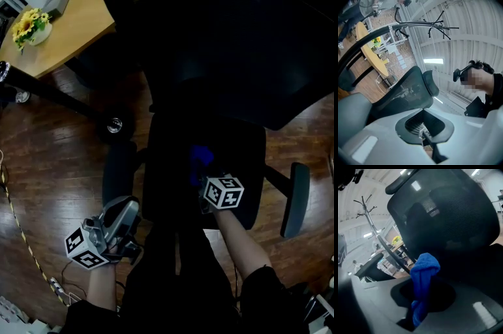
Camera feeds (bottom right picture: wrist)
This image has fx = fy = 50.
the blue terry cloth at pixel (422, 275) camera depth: 7.9cm
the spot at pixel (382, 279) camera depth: 18.7cm
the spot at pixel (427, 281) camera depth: 7.8cm
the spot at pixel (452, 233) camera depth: 14.3cm
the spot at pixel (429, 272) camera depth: 8.2cm
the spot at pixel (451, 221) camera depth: 12.5cm
